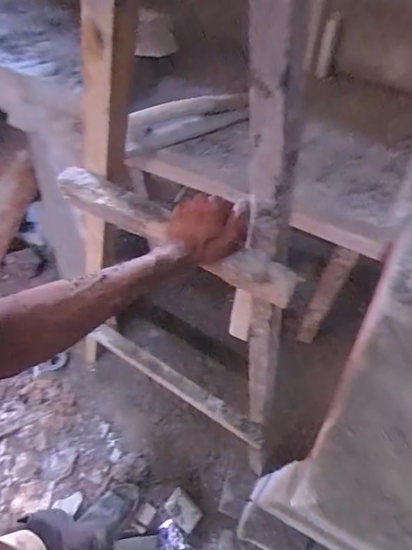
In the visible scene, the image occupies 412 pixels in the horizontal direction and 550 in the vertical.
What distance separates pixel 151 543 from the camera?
132.0 cm

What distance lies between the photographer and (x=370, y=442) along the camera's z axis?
1.895 feet

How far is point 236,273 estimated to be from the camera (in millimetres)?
576

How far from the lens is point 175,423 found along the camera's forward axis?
4.978 feet

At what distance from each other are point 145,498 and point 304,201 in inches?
45.51

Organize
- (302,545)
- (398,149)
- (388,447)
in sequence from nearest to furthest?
1. (388,447)
2. (398,149)
3. (302,545)

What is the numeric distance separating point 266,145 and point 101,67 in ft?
0.855

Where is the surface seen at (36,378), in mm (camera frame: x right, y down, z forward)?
(-692, 422, 1599)

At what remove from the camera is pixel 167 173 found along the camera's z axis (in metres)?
1.161

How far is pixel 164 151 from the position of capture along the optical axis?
41.84 inches

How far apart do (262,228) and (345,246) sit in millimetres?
590

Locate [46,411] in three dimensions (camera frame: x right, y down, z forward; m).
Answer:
(-0.631, 0.540, 1.553)

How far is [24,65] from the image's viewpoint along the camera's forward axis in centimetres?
117.1

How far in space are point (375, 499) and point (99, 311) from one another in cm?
46.0

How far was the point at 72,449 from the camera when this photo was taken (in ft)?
4.941

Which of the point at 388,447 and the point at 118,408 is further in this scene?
the point at 118,408

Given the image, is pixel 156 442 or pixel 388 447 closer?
pixel 388 447

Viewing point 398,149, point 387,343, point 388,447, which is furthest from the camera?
point 398,149

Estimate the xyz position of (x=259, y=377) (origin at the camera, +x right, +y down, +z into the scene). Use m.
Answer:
(0.116, 0.221, 0.841)

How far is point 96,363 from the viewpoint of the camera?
1608mm

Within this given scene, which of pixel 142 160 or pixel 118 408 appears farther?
pixel 118 408

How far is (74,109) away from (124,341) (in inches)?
27.04

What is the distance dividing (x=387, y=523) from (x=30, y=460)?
4.510ft
